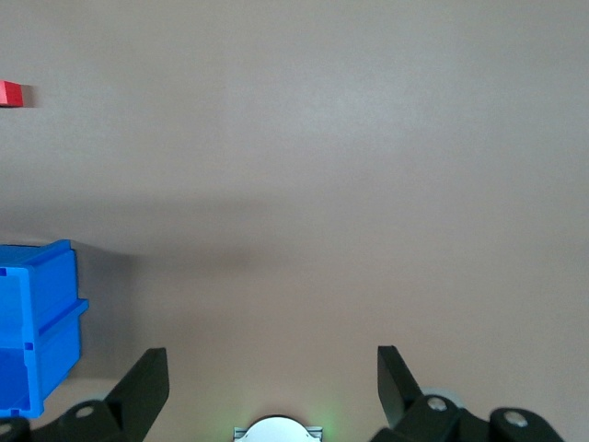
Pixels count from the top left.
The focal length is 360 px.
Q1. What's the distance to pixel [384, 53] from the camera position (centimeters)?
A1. approximately 59.0 centimeters

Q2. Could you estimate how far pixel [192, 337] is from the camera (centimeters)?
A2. approximately 69.8 centimeters

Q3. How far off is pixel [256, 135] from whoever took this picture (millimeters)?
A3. approximately 617 millimeters

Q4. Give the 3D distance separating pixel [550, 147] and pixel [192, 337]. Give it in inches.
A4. approximately 29.5 inches

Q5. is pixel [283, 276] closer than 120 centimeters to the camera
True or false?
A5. true

